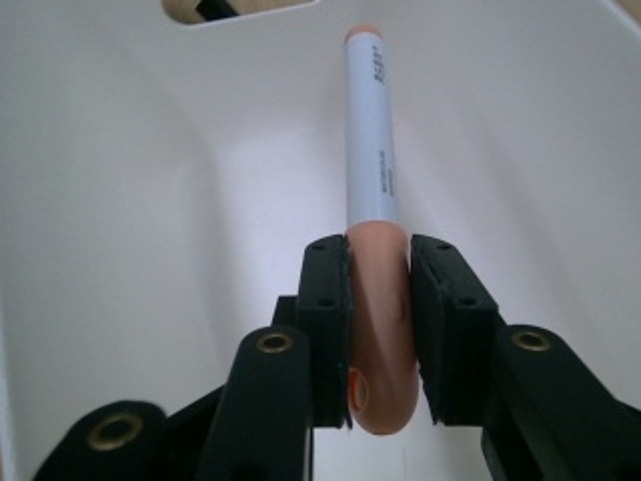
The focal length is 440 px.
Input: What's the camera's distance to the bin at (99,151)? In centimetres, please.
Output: ~18.8 centimetres.
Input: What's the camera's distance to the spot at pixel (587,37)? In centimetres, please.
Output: ~14.3 centimetres.
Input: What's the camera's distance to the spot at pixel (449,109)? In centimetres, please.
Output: ~23.5 centimetres.
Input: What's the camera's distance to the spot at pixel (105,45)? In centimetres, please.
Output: ~19.8 centimetres.
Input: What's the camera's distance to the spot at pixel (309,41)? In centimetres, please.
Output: ~24.0 centimetres.
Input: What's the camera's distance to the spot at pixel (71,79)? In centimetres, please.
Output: ~17.5 centimetres.
